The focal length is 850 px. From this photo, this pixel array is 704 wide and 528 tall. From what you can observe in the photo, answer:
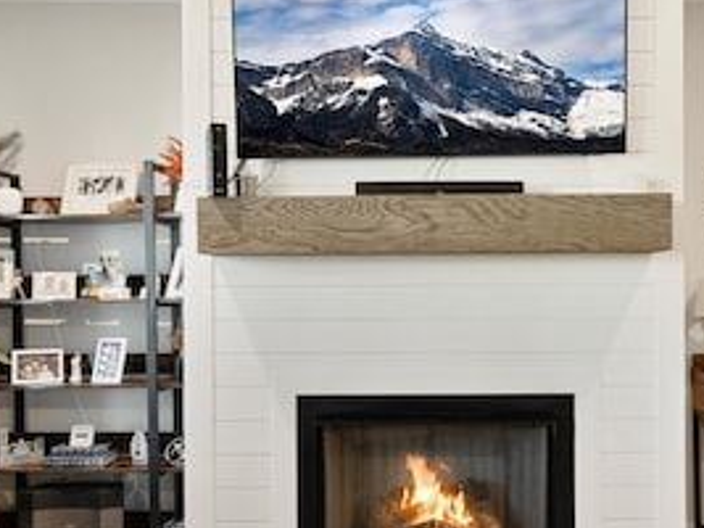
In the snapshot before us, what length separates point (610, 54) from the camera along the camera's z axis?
303cm

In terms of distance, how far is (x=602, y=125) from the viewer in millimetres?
3020

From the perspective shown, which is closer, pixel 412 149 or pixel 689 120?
pixel 412 149

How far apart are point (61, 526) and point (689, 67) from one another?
3516mm

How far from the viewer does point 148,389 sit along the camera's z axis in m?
3.55

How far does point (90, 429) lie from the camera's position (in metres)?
3.88

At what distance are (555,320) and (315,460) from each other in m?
1.02

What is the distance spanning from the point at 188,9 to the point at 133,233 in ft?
3.95

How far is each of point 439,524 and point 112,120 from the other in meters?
2.37

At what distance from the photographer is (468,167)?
3117mm

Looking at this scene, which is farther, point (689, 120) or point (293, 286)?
point (689, 120)

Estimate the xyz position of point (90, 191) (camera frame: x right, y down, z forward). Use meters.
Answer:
(-1.15, -0.32, 3.92)

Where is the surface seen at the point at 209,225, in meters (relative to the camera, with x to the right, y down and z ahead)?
(-0.48, -0.13, 3.00)

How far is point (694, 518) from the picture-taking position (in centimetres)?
366

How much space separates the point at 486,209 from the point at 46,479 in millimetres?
2323

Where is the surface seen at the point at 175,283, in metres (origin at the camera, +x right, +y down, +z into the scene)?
(-0.74, 0.09, 3.66)

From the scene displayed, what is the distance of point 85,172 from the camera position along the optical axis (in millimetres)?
3926

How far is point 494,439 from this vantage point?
3.15 meters

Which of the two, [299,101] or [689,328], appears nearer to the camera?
[299,101]

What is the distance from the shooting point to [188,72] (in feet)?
10.4

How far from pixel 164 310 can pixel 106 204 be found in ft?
1.74
